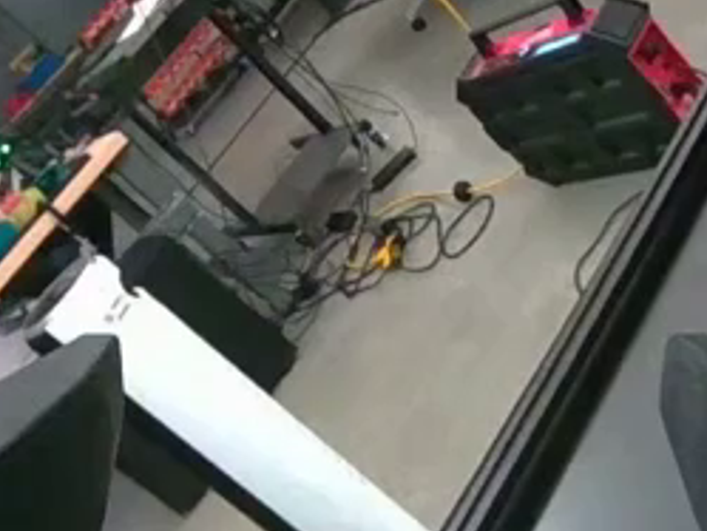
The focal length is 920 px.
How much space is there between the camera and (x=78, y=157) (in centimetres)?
282.6

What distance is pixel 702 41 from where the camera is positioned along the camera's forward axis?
7.842 ft

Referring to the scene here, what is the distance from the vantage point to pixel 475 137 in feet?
9.838

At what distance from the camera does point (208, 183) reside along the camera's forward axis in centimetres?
346.0

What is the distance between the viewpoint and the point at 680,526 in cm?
41.3

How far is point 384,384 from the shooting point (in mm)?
2418

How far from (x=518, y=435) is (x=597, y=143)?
1797mm

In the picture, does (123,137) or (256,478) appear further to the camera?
(123,137)

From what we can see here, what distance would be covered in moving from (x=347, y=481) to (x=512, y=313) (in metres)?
0.842

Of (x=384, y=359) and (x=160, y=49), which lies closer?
(x=384, y=359)

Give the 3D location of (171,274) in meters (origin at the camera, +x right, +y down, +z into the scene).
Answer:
(-0.526, 0.022, 2.641)

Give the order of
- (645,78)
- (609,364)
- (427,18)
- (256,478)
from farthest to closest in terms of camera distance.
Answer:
(427,18)
(645,78)
(256,478)
(609,364)

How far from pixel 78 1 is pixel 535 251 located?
1.758 meters

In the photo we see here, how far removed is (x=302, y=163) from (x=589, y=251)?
5.397 ft

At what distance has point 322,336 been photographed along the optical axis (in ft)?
9.325

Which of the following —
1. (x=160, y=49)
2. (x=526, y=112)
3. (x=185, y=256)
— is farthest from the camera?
(x=160, y=49)

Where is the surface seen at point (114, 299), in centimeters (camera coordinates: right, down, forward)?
(-33.1, 4.6, 126.6)

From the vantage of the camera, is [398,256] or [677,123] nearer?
[677,123]

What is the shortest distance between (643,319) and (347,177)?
292.6cm

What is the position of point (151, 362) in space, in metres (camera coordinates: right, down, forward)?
(-0.285, 0.135, 1.297)

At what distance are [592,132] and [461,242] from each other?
0.565m

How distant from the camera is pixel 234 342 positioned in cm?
273.9

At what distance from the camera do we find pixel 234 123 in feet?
15.866
